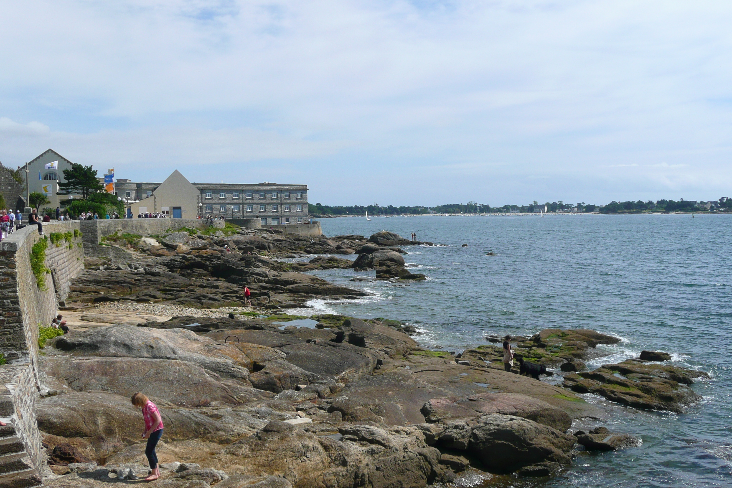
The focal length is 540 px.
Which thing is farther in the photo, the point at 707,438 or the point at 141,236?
the point at 141,236

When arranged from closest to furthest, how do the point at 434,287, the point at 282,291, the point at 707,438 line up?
the point at 707,438, the point at 282,291, the point at 434,287

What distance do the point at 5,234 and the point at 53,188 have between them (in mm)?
54289

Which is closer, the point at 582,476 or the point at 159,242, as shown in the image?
the point at 582,476

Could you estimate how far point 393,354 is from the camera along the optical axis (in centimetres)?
2283

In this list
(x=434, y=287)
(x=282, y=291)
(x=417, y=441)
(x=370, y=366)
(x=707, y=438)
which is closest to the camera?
(x=417, y=441)

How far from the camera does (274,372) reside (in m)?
17.4

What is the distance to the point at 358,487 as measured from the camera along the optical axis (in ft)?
37.0

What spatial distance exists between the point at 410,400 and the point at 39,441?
9624 mm

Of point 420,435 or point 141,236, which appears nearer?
point 420,435

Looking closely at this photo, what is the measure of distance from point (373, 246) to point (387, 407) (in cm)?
4873

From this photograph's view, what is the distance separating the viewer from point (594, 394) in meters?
19.4

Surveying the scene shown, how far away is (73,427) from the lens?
38.4ft

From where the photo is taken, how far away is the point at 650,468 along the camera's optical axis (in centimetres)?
1418

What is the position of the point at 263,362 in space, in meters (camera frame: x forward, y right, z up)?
(18.05, -3.43, -3.97)

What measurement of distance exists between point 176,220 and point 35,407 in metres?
59.8

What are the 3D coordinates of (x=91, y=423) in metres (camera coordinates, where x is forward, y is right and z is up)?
(11.88, -6.07, -3.98)

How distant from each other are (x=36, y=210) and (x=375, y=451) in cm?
2709

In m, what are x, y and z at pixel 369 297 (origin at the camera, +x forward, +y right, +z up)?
(39.09, 0.29, -3.92)

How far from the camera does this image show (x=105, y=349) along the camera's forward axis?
16328mm

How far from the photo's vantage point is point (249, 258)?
154ft

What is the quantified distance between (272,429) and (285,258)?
5618cm

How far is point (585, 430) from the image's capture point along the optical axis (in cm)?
1612
